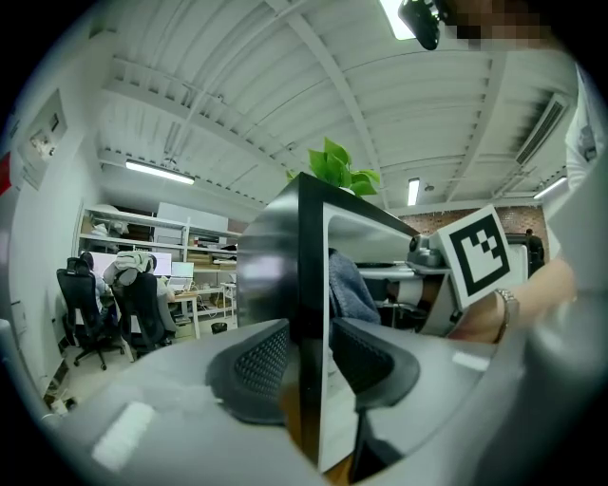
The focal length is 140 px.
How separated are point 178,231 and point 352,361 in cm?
387.4

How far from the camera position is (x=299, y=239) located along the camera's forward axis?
10.0 centimetres

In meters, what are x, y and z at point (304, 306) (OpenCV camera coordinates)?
(-0.003, 0.041, 0.096)

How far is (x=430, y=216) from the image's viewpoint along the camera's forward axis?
3078 mm

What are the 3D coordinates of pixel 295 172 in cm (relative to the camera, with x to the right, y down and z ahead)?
(-26.7, -148.3, 264.2)

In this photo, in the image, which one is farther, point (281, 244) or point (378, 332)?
point (281, 244)

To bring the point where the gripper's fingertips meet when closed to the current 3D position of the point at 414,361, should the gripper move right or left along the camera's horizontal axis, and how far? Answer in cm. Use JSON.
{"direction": "right", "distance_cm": 3.9}

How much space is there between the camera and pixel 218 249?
9.441 ft

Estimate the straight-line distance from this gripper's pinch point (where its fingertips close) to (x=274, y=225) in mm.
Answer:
95

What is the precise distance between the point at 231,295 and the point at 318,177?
10.838 feet

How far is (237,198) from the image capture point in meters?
3.36

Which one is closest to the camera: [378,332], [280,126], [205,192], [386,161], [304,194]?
[378,332]

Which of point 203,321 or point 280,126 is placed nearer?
point 280,126

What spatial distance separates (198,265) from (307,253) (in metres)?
3.26

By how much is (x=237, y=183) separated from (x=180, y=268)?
2151 millimetres

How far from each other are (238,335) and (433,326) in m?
0.14

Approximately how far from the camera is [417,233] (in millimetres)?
280

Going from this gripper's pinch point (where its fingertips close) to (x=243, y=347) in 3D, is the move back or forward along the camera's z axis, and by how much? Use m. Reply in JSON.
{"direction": "back", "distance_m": 0.047}

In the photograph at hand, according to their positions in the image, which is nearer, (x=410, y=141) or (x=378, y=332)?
(x=378, y=332)

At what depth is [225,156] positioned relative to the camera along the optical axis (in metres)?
2.03

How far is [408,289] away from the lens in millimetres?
107

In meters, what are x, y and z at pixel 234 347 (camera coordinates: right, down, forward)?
(-0.040, 0.053, 0.061)

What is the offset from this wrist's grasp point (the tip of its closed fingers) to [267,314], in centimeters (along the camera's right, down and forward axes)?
(-5.3, 2.0, 3.3)

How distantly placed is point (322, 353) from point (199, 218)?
4.33 m

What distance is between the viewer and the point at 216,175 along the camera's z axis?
251.8 cm

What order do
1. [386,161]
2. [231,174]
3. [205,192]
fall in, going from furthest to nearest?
[205,192]
[231,174]
[386,161]

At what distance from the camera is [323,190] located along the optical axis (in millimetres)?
117
